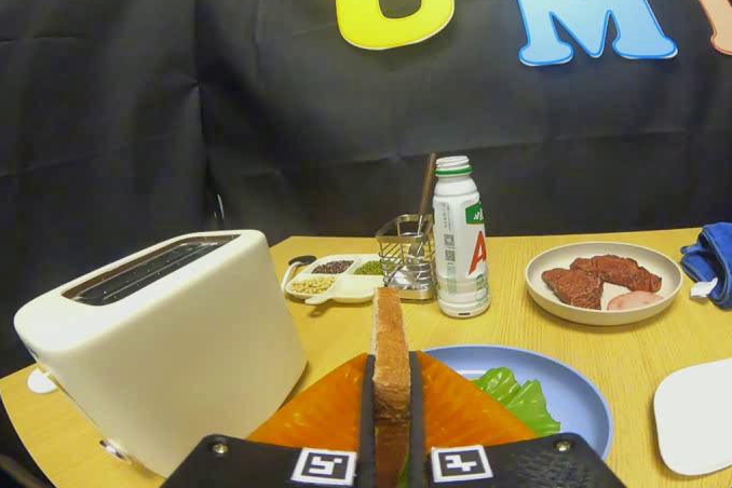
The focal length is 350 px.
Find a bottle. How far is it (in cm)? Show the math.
Position in the image: (460, 241)
Edge pixels: (432, 238), (484, 235)
Apparent size = sqrt((484 - 432)**2 + (238 - 235)**2) = 52 px
Physical size ~ 5.7 cm
Distance from the camera = focal length * physical size / apparent size = 350 * 5.7 / 52 = 38.4 cm
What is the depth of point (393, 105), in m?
0.692
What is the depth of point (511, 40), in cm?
58.9
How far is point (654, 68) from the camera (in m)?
0.483
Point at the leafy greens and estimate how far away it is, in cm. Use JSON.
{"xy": [517, 397], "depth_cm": 20.2}
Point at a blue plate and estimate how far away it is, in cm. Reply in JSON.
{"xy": [568, 392], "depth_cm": 19.8}
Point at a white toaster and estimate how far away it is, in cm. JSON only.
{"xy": [168, 333], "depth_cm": 15.2}
